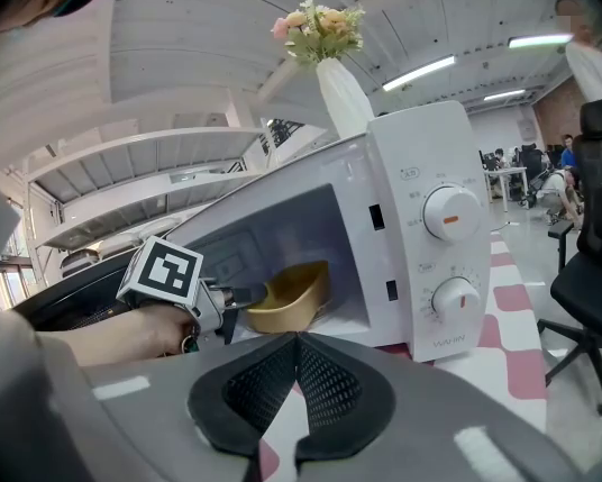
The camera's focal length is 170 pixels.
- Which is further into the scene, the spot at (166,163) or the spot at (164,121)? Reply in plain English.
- In this photo, of the spot at (166,163) and the spot at (164,121), the more distant one is the spot at (164,121).
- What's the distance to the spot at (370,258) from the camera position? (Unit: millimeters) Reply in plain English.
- From the viewpoint of this photo, the spot at (370,258) is 159 mm away.
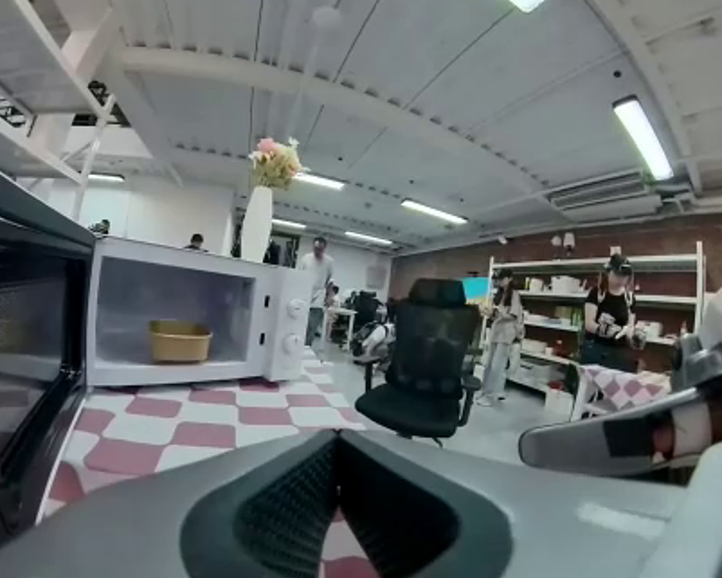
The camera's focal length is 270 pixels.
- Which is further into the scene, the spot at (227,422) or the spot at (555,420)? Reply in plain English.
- In this photo, of the spot at (227,422) and the spot at (555,420), the more distant one is the spot at (555,420).
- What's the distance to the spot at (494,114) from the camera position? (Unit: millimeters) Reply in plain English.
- From the viewpoint of this photo, the spot at (494,114) is 2270 mm away.
